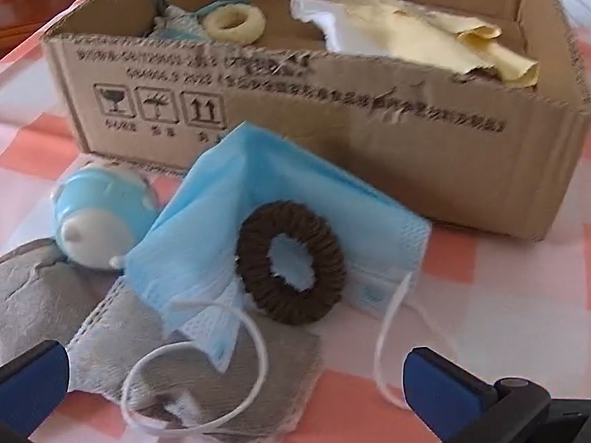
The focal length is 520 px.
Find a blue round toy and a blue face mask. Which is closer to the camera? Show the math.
Blue round toy: pixel (99, 218), depth ~ 20.3 cm
Blue face mask: pixel (209, 215), depth ~ 16.9 cm
Comparison: 16.9 < 20.3
Closer: blue face mask
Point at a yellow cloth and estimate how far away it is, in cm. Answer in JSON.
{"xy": [431, 36], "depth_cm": 28.8}
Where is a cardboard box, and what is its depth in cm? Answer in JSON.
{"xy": [326, 99], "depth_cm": 20.3}
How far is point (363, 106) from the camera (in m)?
0.199
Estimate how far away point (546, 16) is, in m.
0.257
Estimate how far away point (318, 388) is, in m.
0.187
